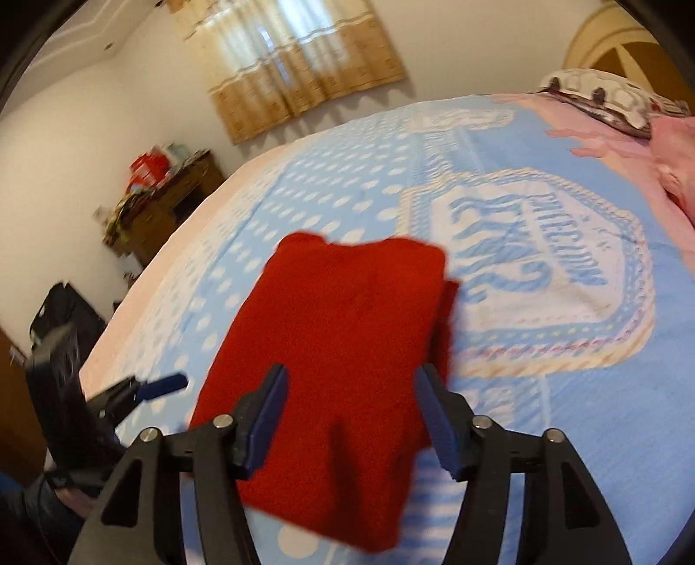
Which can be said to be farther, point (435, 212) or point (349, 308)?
point (435, 212)

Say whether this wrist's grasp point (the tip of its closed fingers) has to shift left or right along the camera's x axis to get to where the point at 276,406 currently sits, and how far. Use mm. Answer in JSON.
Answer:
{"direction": "left", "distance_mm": 30}

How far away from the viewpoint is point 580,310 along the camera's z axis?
0.524 ft

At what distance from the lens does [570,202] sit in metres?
0.23

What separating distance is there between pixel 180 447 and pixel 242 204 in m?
0.71

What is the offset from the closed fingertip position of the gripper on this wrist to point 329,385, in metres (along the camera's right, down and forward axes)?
(-0.015, 0.018, 0.037)

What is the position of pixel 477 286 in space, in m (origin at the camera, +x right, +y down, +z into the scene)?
(0.114, -0.012, 0.222)

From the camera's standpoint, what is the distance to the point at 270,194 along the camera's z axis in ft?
2.01

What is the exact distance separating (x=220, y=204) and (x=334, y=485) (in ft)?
2.93

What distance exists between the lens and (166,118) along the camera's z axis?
1665 mm

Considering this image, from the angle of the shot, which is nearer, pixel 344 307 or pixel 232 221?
pixel 344 307

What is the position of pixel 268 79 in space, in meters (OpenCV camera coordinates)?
(-0.605, -1.620, 1.399)

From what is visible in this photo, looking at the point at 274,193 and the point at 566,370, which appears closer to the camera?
the point at 566,370

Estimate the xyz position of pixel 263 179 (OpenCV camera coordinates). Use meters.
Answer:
(-0.270, -0.374, 0.744)

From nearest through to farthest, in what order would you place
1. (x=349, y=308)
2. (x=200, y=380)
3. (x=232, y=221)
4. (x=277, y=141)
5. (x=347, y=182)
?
1. (x=349, y=308)
2. (x=200, y=380)
3. (x=347, y=182)
4. (x=232, y=221)
5. (x=277, y=141)

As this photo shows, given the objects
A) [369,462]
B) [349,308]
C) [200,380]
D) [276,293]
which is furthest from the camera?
[200,380]

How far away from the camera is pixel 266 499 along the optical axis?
126mm

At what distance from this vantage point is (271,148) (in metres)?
1.92

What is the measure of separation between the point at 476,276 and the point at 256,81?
7.105 feet

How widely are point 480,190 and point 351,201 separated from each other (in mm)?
199

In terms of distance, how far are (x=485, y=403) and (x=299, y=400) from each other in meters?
0.13

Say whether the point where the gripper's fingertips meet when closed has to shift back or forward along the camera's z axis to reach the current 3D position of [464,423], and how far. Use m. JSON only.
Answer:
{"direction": "back", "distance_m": 0.057}

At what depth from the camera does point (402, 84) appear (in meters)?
1.37

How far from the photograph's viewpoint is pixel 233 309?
1.118 ft

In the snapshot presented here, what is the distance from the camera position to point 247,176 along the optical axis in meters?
0.90

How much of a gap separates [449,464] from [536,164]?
1.470 ft

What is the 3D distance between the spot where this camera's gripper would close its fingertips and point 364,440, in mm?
44
